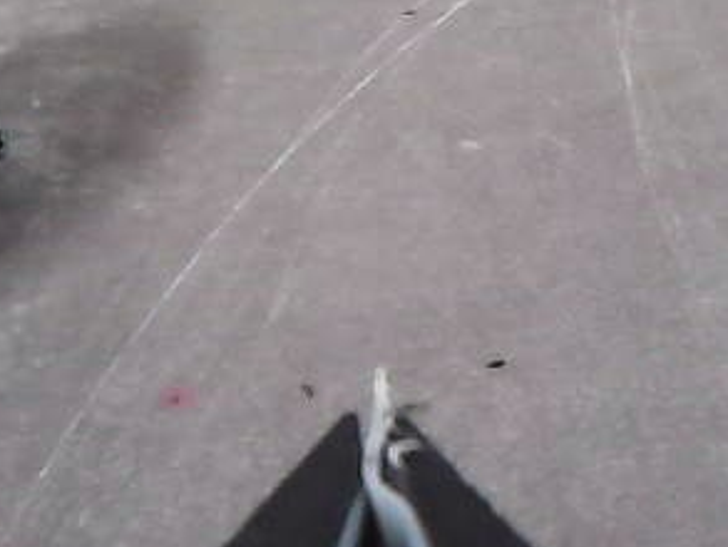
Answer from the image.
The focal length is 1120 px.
<question>Quick check: how far is the spot at [617, 98] from the spot at [359, 456]? I need it in meters. Number only.</question>
<answer>0.340</answer>
<question>Say the depth of the spot at [304, 137]. I need it in meters. Number only.</question>
<answer>0.426</answer>
<question>distance from camera to the spot at [359, 456]? I need it in meters. Number only.</question>
<answer>0.116</answer>
